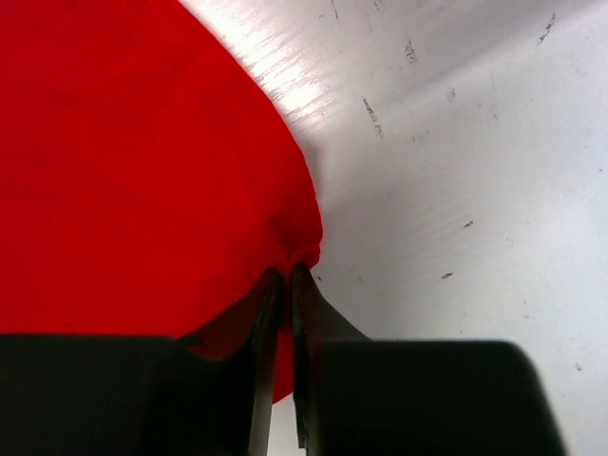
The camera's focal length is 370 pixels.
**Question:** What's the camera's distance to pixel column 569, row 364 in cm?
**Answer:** 15.8

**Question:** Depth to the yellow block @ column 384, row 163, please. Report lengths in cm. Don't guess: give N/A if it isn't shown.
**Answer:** N/A

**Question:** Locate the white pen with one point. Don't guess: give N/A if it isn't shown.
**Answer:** N/A

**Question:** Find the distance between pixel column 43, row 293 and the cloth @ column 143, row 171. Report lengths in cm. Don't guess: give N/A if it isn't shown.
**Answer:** 7.0

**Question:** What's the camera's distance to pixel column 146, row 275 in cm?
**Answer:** 14.9

